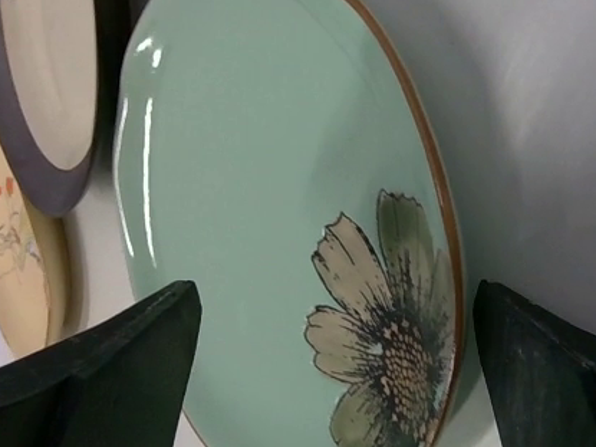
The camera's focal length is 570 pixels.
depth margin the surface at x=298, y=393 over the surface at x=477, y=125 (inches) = 3
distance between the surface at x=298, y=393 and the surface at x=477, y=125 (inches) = 5
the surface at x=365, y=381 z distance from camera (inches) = 7
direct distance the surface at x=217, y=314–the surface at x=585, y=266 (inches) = 6
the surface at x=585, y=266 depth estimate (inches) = 5
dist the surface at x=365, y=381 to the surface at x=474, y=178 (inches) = 3
